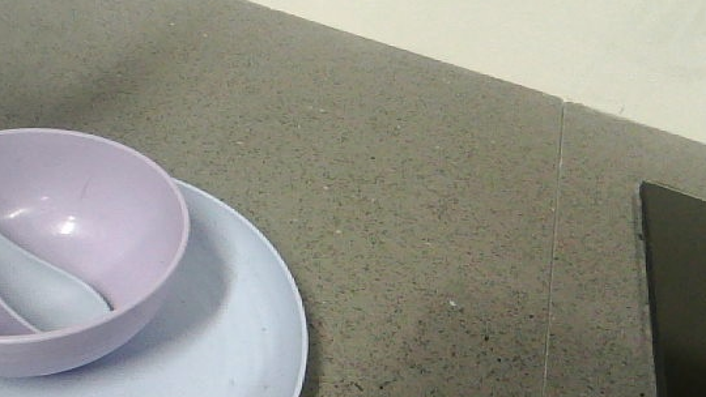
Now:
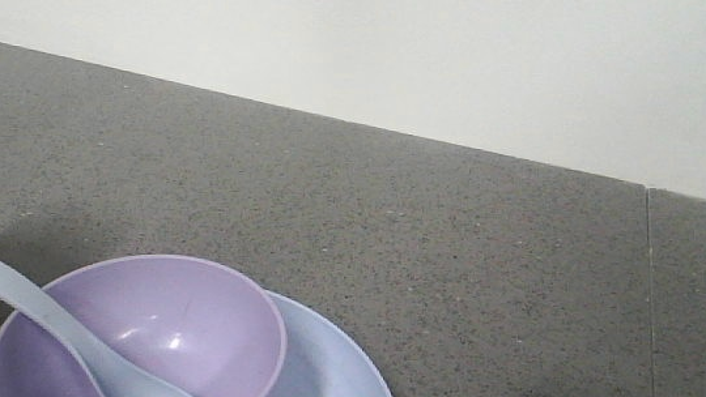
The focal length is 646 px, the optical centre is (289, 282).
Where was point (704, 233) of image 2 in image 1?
[612, 148]
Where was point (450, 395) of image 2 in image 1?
[356, 292]
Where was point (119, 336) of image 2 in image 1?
[4, 215]
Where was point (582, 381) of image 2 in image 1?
[484, 284]
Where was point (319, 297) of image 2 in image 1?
[231, 190]
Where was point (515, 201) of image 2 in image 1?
[437, 106]
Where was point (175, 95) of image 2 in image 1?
out of view
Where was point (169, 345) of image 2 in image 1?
[62, 229]
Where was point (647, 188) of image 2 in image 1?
[565, 102]
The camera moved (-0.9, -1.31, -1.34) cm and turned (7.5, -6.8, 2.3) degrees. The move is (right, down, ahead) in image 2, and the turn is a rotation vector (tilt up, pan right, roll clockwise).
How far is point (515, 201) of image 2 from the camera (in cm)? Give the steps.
Match in image 1: (437, 106)
Lens distortion: small
With the camera's turn undone = (437, 106) rotated by (-7.5, 6.8, -2.3) degrees = (509, 183)
Disparity in y = 183 - 201 = -18 px
Pixels from centre = 183 - 282 = -99 px
Depth = (focal length · move down - pixels from centre · move ahead) / disparity = (646 · (-1.31) - (-99) · (-1.34)) / (-18) = (-846.26 - 132.66) / (-18) = -978.92 / (-18) = 54.4 cm
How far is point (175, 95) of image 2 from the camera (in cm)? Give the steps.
Match in image 1: out of view, so can't triangulate
Estimated depth ≈ 67.4 cm
